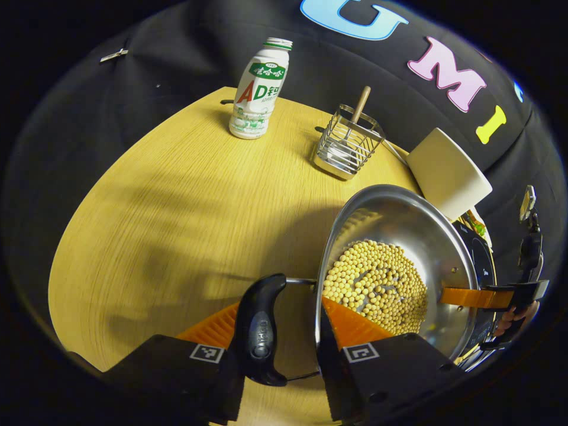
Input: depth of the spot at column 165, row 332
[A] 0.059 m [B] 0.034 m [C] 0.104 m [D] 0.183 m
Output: C
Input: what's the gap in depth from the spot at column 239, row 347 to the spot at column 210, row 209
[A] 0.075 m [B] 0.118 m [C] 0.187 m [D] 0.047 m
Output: B
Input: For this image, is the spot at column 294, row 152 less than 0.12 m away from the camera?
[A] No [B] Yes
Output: A
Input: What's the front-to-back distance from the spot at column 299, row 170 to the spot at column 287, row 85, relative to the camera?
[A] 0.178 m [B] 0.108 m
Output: A
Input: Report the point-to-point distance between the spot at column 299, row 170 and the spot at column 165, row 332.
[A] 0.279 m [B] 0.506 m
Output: A
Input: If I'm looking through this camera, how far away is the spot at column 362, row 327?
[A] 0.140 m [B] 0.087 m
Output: B
